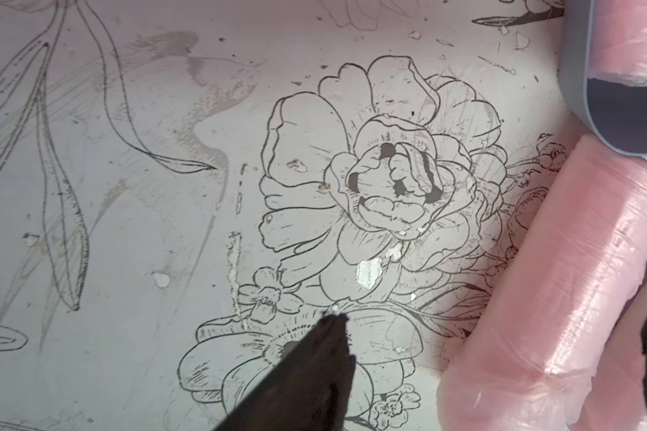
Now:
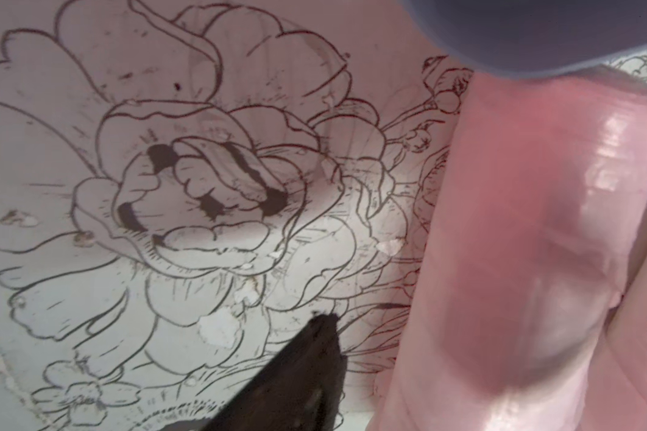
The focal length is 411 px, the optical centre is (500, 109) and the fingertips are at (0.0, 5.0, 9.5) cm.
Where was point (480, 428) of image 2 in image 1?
[555, 345]
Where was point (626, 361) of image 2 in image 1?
[621, 356]
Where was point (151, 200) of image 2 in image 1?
[370, 174]
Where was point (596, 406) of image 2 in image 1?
[596, 389]
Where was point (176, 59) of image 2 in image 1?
[418, 99]
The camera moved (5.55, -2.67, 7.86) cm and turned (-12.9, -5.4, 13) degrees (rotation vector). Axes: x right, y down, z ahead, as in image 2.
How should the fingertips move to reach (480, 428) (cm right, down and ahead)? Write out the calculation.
Match in image 1: (555, 345)
Lens distortion: small
Corrected for the turn = (555, 345) rotated by (12.9, 5.4, -13) degrees = (626, 218)
Parallax in y = 218 - 428 = -210 px
Pixels from centre = 218 - 109 = 109 px
Depth = (focal length * move down - pixels from centre * move ahead) / parallax = (411 * (-2.67) - 109 * 7.86) / (-210) = (-1097.37 - 856.74) / (-210) = -1954.11 / (-210) = 9.3 cm
Right of the camera: about -0.4 cm
Down from the camera: about 6.8 cm
Offset = (right, down, depth) - fingertips = (-0.4, 6.8, 9.3) - (0.0, 5.0, 9.5) = (-0.4, 1.8, -0.2) cm
Would the fingertips close on that exact spot? maybe
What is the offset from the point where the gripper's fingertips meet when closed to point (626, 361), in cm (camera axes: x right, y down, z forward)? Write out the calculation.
Match in image 1: (621, 356)
Lens distortion: small
Corrected for the turn = (621, 356) rotated by (12.9, 5.4, -13) degrees = (691, 216)
Parallax in y = 216 - 361 = -145 px
Pixels from centre = 216 - 109 = 107 px
Depth = (focal length * move down - pixels from centre * move ahead) / parallax = (411 * (-2.67) - 107 * 7.86) / (-145) = (-1097.37 - 841.02) / (-145) = -1938.39 / (-145) = 13.4 cm
Right of the camera: about 4.1 cm
Down from the camera: about 7.7 cm
Offset = (right, down, depth) - fingertips = (4.1, 7.7, 13.4) - (0.0, 5.0, 9.5) = (4.1, 2.7, 3.9) cm
Would the fingertips close on that exact spot? no
